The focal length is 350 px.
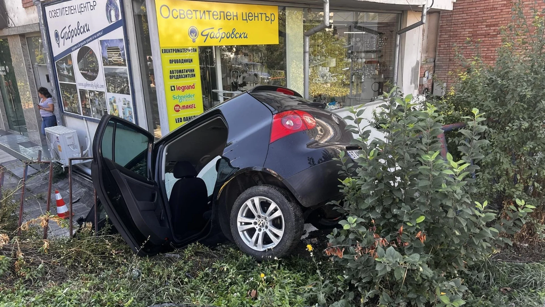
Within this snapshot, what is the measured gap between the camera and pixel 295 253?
3.36 meters

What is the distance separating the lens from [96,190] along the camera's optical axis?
2943 millimetres

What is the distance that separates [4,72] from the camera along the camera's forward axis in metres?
10.3

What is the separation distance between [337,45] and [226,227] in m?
6.92

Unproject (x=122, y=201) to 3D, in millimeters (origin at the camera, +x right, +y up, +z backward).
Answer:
(-1308, -421, -3059)

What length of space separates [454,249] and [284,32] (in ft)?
19.8

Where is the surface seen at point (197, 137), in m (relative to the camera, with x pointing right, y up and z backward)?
(-0.89, 0.19, -4.18)

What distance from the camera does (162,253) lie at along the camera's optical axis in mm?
3350

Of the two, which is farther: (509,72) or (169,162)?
(169,162)

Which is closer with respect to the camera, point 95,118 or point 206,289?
point 206,289

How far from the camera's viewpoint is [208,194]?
395 centimetres

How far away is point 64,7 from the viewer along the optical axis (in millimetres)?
6758

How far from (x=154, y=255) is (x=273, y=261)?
45.3 inches

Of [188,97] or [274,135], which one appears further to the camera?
[188,97]

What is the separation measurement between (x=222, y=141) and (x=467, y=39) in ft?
9.96

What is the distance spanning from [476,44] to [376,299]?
10.4 ft

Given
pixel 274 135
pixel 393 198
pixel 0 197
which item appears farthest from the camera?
pixel 0 197

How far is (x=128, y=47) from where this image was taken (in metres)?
5.71

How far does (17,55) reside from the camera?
8.99 meters

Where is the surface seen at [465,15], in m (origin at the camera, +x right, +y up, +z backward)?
(6.92, 4.95, -12.59)

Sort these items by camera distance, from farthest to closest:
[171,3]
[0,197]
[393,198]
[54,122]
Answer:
[54,122] → [171,3] → [0,197] → [393,198]

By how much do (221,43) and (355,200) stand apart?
4.65 m

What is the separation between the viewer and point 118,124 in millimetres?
3584
